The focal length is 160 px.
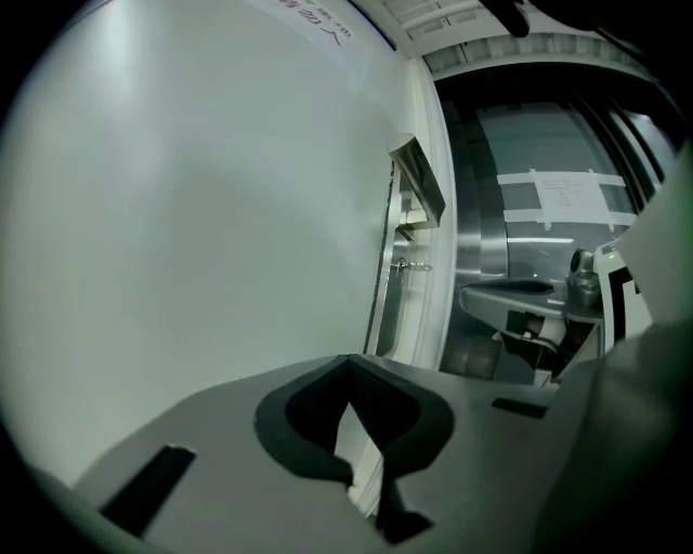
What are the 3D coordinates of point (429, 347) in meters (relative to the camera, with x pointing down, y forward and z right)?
(0.126, 0.257, 0.143)

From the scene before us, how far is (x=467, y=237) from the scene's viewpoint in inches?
18.46

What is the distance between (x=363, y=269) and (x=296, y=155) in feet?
0.409

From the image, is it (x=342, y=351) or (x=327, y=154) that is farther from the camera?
(x=342, y=351)

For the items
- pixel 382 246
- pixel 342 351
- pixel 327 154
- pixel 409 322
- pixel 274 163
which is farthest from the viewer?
pixel 409 322

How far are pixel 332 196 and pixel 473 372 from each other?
644 mm

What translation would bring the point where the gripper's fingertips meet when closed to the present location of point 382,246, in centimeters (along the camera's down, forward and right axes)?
(-9.1, 8.8, 3.5)

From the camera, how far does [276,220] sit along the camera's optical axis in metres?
0.104

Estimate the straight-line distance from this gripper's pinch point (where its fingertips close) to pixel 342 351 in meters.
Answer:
0.055

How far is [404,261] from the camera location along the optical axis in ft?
0.711

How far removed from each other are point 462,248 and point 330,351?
1.744ft

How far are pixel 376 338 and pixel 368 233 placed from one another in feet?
0.400

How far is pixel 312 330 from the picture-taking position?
0.130 m

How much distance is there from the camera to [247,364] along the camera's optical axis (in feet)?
0.298

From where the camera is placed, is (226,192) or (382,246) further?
(382,246)

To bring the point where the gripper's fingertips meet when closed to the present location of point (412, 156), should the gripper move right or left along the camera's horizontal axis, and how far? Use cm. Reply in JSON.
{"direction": "right", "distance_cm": 4.4}

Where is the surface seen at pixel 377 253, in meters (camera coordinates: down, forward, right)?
(-0.028, 0.193, 0.035)

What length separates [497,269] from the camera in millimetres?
453

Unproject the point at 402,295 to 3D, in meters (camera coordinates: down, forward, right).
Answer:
(0.027, 0.222, 0.076)

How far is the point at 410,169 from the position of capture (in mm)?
121

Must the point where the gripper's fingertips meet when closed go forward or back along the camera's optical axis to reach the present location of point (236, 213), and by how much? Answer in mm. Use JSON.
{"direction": "back", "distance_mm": 26}

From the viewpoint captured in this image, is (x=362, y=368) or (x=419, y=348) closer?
(x=362, y=368)

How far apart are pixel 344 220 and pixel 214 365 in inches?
6.02

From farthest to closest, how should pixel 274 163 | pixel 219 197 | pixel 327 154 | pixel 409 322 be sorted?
pixel 409 322 → pixel 327 154 → pixel 274 163 → pixel 219 197

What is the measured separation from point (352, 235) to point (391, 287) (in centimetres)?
8.2

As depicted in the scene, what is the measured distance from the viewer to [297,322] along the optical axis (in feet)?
0.392

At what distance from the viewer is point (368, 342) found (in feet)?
0.607
